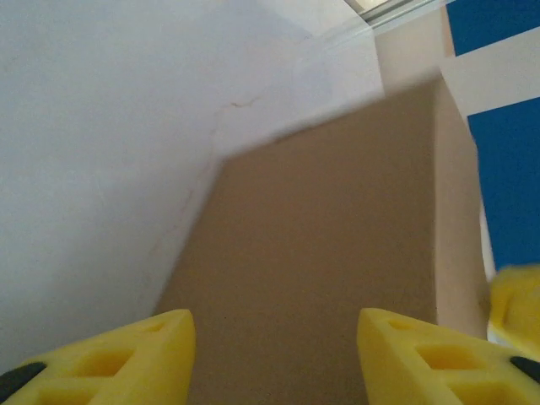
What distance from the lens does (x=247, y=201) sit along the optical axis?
0.206 metres

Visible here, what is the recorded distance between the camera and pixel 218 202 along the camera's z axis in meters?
0.225

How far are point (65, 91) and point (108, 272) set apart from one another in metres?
0.098

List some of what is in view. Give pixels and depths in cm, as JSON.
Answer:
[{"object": "flat cardboard panel", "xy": [337, 211], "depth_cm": 15.8}]

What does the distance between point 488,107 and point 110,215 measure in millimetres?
654

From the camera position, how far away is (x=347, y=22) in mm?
538

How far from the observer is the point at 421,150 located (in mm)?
150

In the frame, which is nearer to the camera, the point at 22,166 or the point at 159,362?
the point at 159,362

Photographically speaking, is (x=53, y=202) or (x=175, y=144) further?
(x=175, y=144)

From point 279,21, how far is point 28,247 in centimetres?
32.7

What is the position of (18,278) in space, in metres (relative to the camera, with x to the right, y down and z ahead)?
(-0.111, 0.033, 0.145)

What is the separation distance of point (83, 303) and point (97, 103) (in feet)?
0.354

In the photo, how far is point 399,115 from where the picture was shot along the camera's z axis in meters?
0.170

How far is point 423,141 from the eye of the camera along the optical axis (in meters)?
0.152

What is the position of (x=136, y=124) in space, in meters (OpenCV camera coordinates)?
(-0.082, -0.047, 0.202)

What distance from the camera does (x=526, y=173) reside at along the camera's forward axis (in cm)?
57.0

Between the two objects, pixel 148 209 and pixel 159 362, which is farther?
pixel 148 209

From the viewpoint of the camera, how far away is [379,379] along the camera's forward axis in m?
0.077
